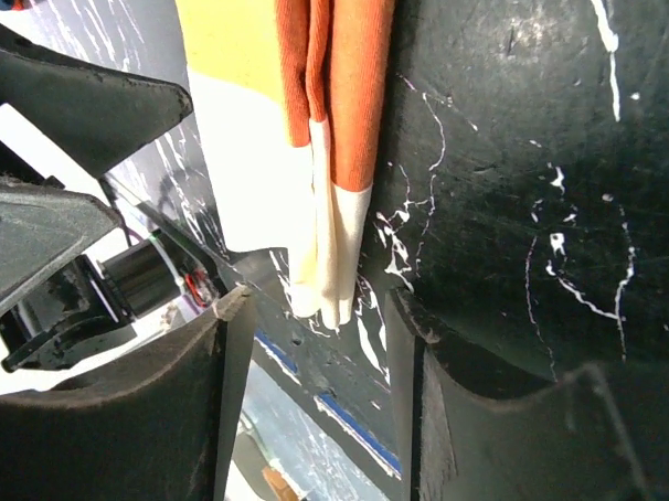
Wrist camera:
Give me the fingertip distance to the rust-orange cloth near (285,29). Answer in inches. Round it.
About 3 inches.
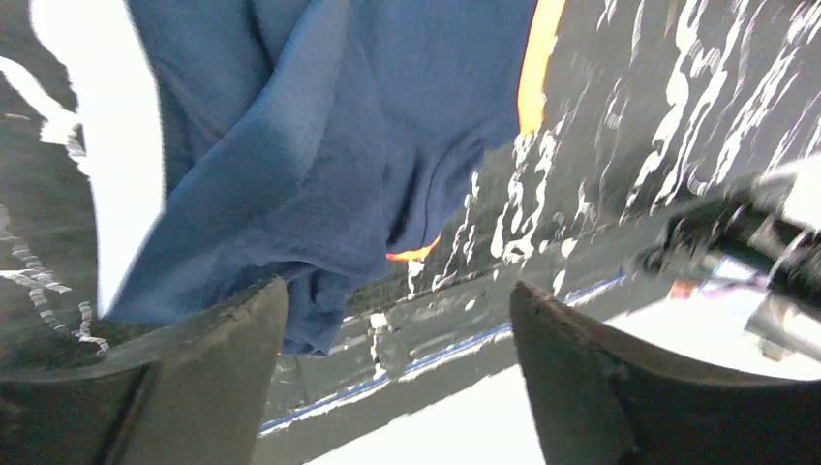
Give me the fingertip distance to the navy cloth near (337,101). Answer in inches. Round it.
About 3 inches.
